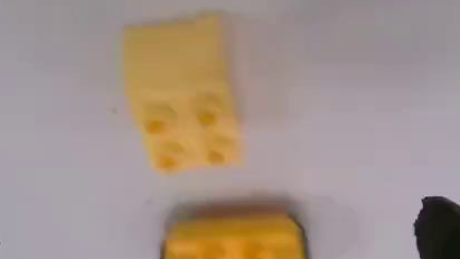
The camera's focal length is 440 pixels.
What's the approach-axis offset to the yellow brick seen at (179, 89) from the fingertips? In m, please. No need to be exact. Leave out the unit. 0.05
